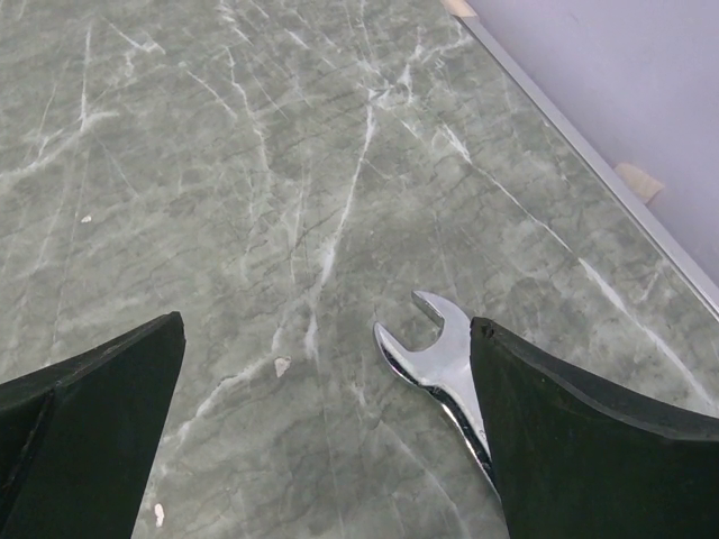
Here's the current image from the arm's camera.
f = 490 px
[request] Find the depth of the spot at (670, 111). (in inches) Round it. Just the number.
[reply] 10
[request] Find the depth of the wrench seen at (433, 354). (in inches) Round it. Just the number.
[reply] 8
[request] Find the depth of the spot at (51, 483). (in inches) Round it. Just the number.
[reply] 3
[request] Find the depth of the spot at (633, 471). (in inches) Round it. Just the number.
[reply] 3
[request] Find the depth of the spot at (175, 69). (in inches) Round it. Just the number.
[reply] 12
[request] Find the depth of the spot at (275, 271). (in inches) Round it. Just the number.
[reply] 9
